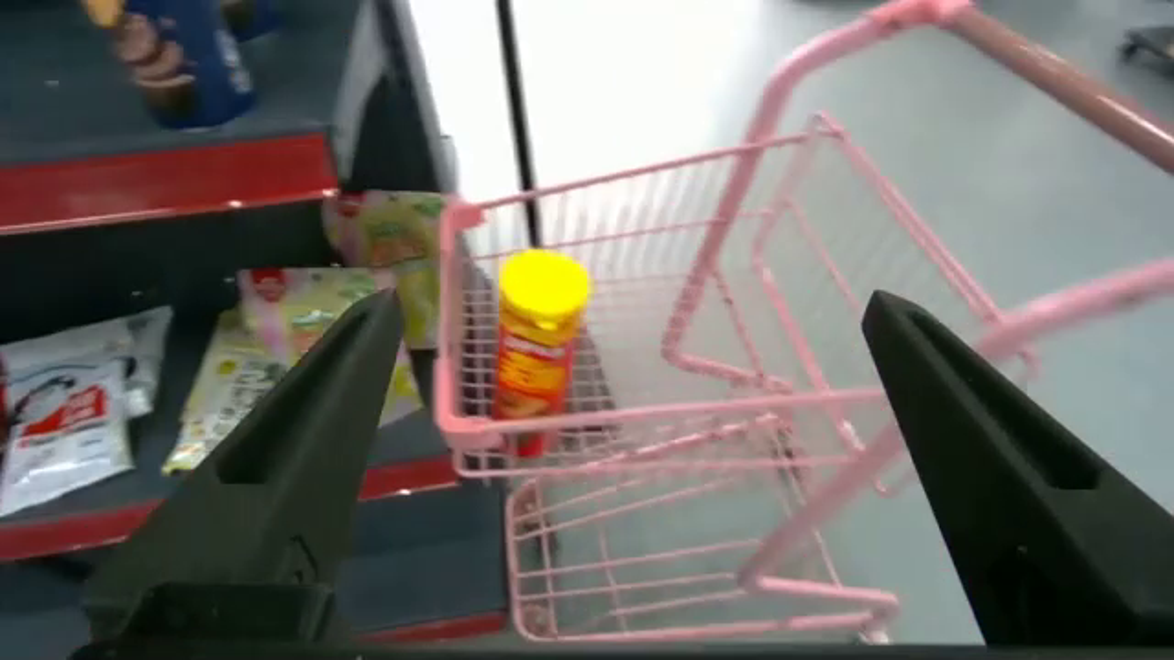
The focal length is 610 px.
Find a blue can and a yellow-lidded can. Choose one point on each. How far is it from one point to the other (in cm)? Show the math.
Blue can: pixel (173, 39), depth: about 36.2 cm
Yellow-lidded can: pixel (543, 285), depth: about 47.3 cm
Difference across the image: about 25.5 cm
Depth difference = 47.3 - 36.2 = 11.1 cm
Distance = sqrt(difference across the image^2 + depth difference^2) = sqrt(25.5^2 + 11.1^2) = 27.8 cm
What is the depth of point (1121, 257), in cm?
180.7
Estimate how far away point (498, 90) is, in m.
2.282
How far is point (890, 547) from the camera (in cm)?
122.4
